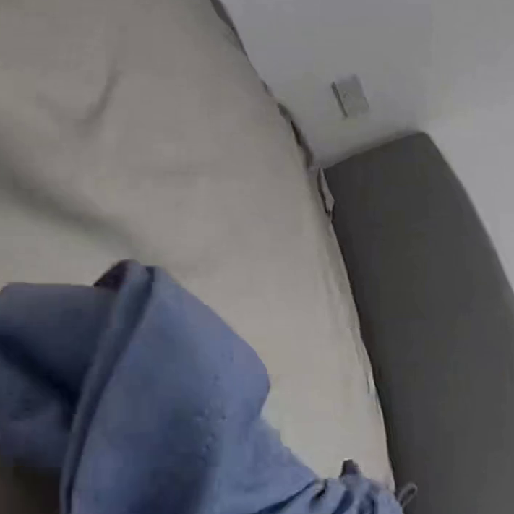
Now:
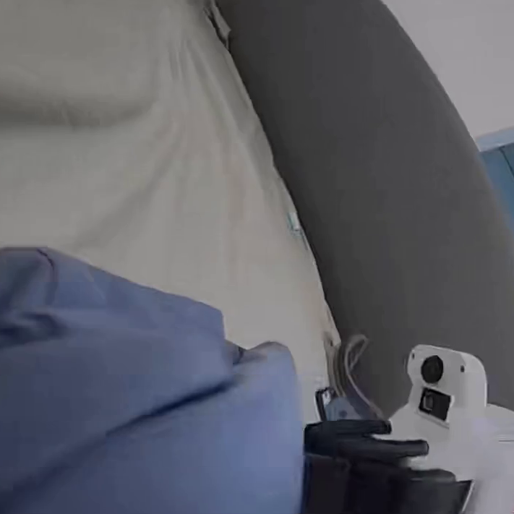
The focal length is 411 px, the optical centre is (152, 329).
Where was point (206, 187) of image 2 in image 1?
[331, 385]
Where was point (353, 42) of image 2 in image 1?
[436, 227]
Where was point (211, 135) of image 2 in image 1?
[332, 338]
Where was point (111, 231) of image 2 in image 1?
[306, 432]
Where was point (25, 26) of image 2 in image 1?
[278, 309]
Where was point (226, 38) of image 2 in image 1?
[330, 209]
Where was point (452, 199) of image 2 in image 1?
[499, 373]
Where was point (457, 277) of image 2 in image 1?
[495, 440]
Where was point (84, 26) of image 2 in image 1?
[288, 287]
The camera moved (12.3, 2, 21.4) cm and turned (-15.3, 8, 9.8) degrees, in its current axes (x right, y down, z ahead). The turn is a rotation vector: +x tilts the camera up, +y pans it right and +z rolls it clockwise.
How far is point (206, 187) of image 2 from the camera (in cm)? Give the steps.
Match in image 1: (331, 385)
Lens distortion: too large to triangulate
Depth ≈ 35.0 cm
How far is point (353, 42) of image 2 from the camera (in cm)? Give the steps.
Match in image 1: (436, 227)
Lens distortion: too large to triangulate
Depth ≈ 85.1 cm
